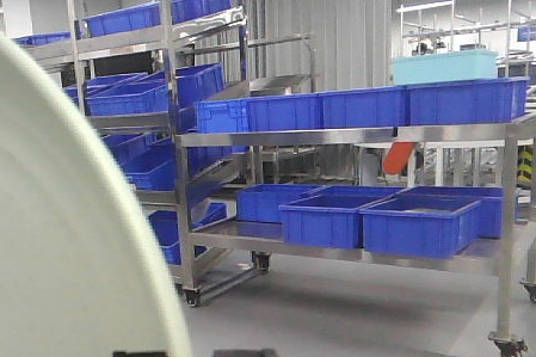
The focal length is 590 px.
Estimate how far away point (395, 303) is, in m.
2.734
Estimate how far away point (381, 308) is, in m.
2.691
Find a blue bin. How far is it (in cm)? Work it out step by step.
Pixel: (435, 227)
Endpoints: (363, 224), (476, 228)
Apparent size = √((476 - 363)² + (228 - 224)²) = 113 px
Actual size ≈ 43.5 cm
Depth = focal length · actual size / apparent size = 590 · 43.5 / 113 = 227.1 cm
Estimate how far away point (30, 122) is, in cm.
14.2
